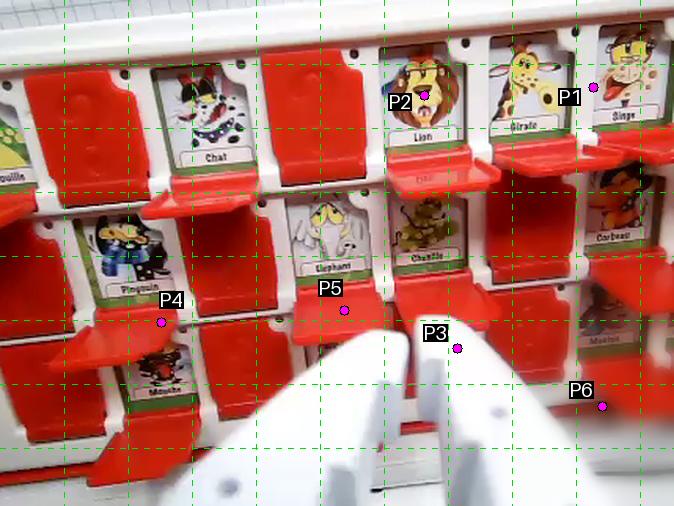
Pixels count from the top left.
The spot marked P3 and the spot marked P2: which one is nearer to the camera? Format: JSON {"answer": "spot marked P3"}
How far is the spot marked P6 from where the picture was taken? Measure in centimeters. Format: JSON {"answer_cm": 19.4}
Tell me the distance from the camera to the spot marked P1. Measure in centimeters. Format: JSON {"answer_cm": 16.3}
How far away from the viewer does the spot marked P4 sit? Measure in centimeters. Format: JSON {"answer_cm": 16.8}
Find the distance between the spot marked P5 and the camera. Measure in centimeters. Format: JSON {"answer_cm": 16.6}
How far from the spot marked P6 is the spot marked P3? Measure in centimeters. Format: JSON {"answer_cm": 13.4}
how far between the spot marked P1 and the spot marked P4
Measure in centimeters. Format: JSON {"answer_cm": 14.8}
